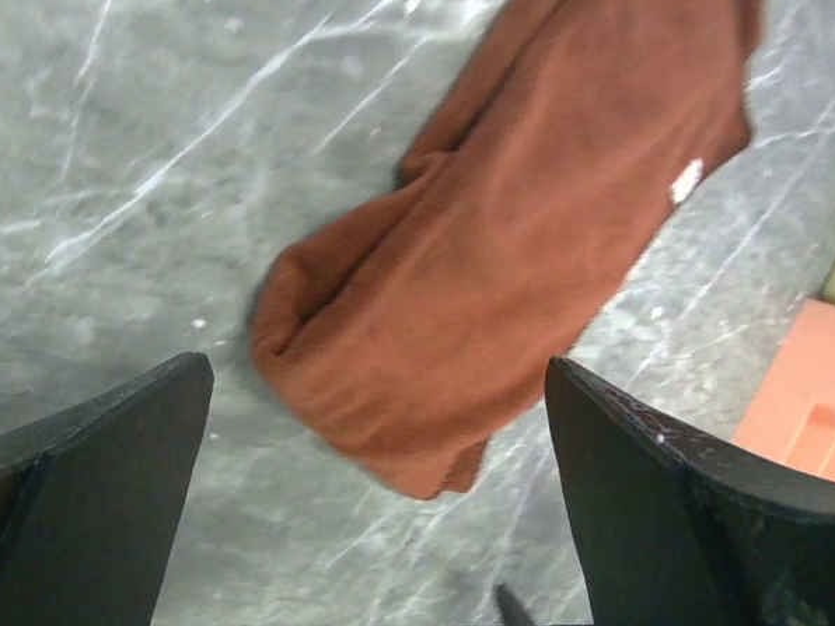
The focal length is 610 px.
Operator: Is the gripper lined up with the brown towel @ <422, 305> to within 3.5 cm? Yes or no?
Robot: no
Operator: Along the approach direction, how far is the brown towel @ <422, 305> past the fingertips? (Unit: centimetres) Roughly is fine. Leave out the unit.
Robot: 6
